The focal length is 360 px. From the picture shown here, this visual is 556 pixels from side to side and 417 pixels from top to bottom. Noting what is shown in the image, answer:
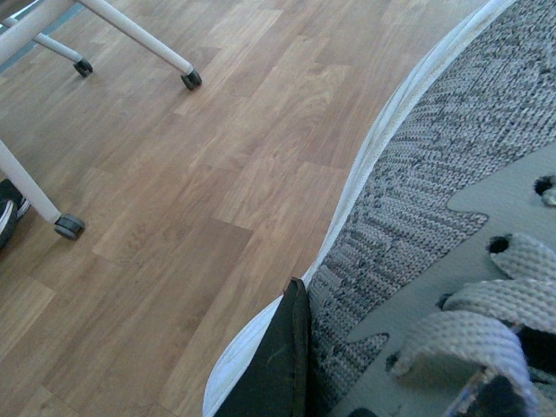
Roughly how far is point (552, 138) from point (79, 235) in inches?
36.11

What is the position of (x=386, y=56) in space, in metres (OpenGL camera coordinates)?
(0.265, 0.373, -0.879)

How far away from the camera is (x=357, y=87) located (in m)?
0.84

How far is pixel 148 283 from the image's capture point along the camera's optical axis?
690 millimetres

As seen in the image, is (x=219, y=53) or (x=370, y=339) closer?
(x=370, y=339)

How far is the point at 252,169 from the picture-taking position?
0.79 m

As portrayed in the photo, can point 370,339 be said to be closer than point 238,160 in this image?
Yes

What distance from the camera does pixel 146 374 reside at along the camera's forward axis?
0.58 meters

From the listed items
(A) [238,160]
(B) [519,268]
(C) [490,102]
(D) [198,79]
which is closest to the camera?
(B) [519,268]

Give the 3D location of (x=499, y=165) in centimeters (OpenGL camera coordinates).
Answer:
(4.5, 0.9, -7.3)

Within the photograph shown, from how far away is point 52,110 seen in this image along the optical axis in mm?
1184

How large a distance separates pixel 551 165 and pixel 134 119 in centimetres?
109.0

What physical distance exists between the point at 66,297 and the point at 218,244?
1.130ft

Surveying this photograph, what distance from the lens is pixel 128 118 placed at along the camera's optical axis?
40.73 inches

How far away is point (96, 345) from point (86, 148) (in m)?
0.60

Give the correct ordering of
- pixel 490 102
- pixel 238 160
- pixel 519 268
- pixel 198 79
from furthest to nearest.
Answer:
pixel 198 79 → pixel 238 160 → pixel 490 102 → pixel 519 268

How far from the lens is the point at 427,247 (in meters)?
0.07

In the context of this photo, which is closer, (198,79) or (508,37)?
(508,37)

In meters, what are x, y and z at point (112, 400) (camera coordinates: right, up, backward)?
(-0.272, -0.315, -0.576)

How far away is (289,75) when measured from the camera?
949 millimetres

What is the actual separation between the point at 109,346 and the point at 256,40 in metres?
0.92

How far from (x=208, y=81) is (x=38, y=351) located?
2.578ft

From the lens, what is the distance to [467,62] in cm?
9.9
